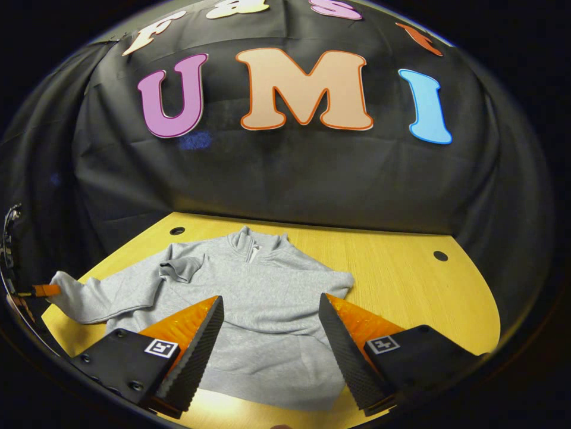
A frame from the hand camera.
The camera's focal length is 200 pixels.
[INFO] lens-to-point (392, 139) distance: 45 cm
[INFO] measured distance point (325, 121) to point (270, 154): 19 cm
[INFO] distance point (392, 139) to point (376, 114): 9 cm
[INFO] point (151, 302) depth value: 28 cm
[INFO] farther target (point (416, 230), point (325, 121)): Point (416, 230)
